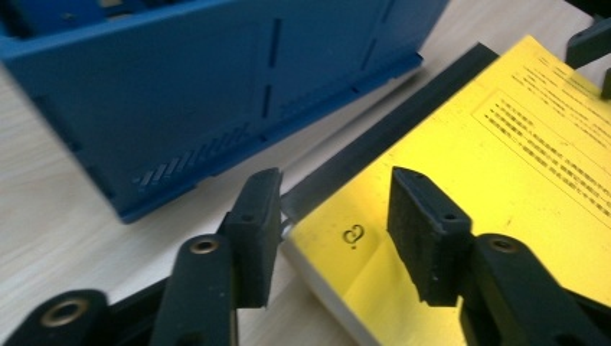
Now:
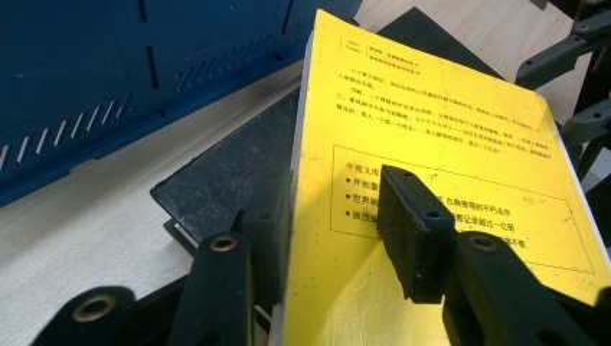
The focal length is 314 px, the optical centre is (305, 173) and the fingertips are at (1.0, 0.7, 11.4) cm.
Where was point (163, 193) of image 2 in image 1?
[286, 203]
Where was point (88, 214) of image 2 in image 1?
[210, 219]
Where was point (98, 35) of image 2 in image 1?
[240, 78]
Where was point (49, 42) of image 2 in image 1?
[209, 86]
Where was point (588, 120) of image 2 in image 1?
out of view
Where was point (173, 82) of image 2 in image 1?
[277, 113]
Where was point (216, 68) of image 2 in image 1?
[308, 100]
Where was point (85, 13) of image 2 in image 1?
[236, 63]
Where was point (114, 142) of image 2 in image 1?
[226, 163]
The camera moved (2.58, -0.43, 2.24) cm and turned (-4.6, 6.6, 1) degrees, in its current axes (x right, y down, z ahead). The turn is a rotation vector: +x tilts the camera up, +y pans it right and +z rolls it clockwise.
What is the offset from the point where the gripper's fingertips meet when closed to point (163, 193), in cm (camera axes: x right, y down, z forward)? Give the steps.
Same point in image 1: (286, 203)
Lens distortion: small
With the camera's turn undone = (286, 203) rotated by (4.6, -6.6, -1) degrees = (250, 179)
Shift in x = 250 - 163 = 87 px
Pixels from centre = 250 - 305 = -55 px
Depth = (focal length * move right - pixels from centre * move ahead) / shift = (314 * 2.58 - (-55) * 2.24) / 87 = (810.12 - (-123.2)) / 87 = 933.32 / 87 = 10.7 cm
Right of the camera = (x - centre x) * depth / focal length = (163 - 305) * 10.7 / 314 = -4.8 cm
Down from the camera = (y - centre y) * depth / focal length = (193 - 173) * 10.7 / 314 = 0.7 cm
Offset = (right, down, depth) - fingertips = (-4.8, 0.7, 10.7) - (1.0, 0.7, 11.4) = (-5.8, 0.0, -0.7) cm
If I closed now, would that point be between the fingertips? no
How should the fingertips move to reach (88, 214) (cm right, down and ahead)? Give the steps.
Same point in image 1: (210, 219)
Lens distortion: small
With the camera's turn undone = (210, 219) rotated by (4.6, -6.6, -1) degrees = (171, 197)
Shift in x = 171 - 88 = 83 px
Pixels from centre = 171 - 305 = -134 px
Depth = (focal length * move right - pixels from centre * move ahead) / shift = (314 * 2.58 - (-134) * 2.24) / 83 = (810.12 - (-300.16)) / 83 = 1110.28 / 83 = 13.4 cm
Right of the camera = (x - centre x) * depth / focal length = (88 - 305) * 13.4 / 314 = -9.3 cm
Down from the camera = (y - centre y) * depth / focal length = (214 - 173) * 13.4 / 314 = 1.7 cm
Offset = (right, down, depth) - fingertips = (-9.3, 1.7, 13.4) - (1.0, 0.7, 11.4) = (-10.3, 1.0, 2.0) cm
If I closed now, would that point be between the fingertips? no
